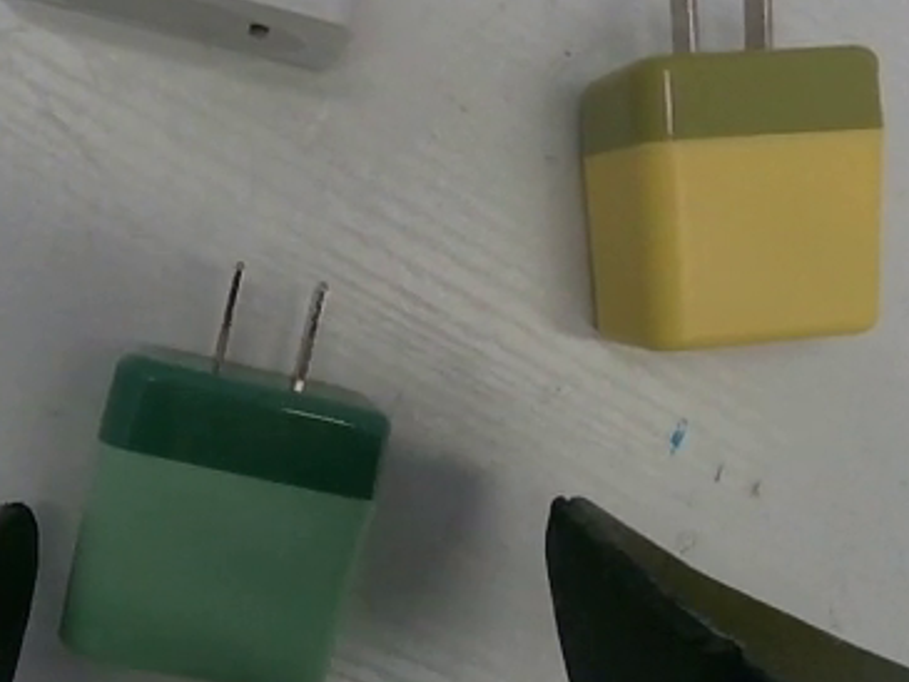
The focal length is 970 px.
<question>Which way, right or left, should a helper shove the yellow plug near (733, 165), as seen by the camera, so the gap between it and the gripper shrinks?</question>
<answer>left</answer>
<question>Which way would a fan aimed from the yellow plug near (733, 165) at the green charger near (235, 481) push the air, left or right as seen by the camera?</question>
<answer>left</answer>
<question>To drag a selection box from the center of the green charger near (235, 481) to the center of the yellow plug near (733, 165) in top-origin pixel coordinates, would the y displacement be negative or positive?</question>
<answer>negative</answer>
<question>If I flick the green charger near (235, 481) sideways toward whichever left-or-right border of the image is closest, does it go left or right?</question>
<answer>left</answer>
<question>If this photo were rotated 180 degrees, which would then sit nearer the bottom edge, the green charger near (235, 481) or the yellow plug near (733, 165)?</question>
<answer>the yellow plug</answer>
